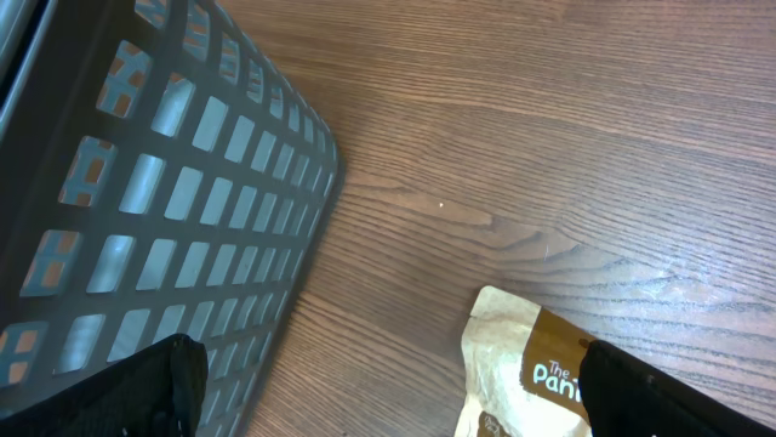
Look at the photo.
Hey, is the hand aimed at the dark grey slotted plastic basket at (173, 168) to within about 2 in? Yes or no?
No.

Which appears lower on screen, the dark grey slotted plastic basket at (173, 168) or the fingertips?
The fingertips.

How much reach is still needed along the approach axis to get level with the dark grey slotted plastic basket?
3.8 in.

